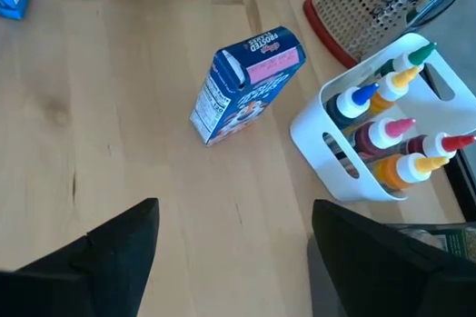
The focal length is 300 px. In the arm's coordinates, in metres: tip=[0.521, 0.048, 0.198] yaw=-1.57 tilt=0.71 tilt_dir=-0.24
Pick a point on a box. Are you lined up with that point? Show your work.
Box: pixel (246, 84)
Going straight down, the gripper lands at: (180, 243)
Gap right in the picture ≈ 0.033 m
Gap up in the picture ≈ 0.113 m
Picture right, in the arm's axes = (cos(yaw), sin(yaw)) = (cos(-1.57), sin(-1.57)) = (0.001, -1.000)
Picture up, in the arm's axes = (-sin(yaw), cos(yaw)) = (1.000, 0.001)
Move = gap right × picture right + gap up × picture up = 0.033 × (0.001, -1.000) + 0.113 × (1.000, 0.001) = (0.113, -0.033) m
Target = tip + move = (0.521, 0.048) + (0.113, -0.033) = (0.634, 0.015) m
Distance to move = √(0.113² + (-0.033)²) = 0.118 m
Lined up (within 0.02 m)? 0.118 ≥ 0.02, so no
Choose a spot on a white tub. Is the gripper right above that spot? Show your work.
White tub: pixel (326, 168)
Going straight down, the gripper lands at: (180, 243)
Gap right in the picture ≈ 0.163 m
Gap up in the picture ≈ 0.086 m
Picture right, in the arm's axes = (cos(yaw), sin(yaw)) = (cos(-1.57), sin(-1.57)) = (0.001, -1.000)
Picture up, in the arm's axes = (-sin(yaw), cos(yaw)) = (1.000, 0.001)
Move = gap right × picture right + gap up × picture up = 0.163 × (0.001, -1.000) + 0.086 × (1.000, 0.001) = (0.086, -0.163) m
Target = tip + move = (0.521, 0.048) + (0.086, -0.163) = (0.607, -0.115) m
Distance to move = √(0.086² + (-0.163)²) = 0.184 m
Lined up (within 0.02 m)? 0.184 ≥ 0.02, so no
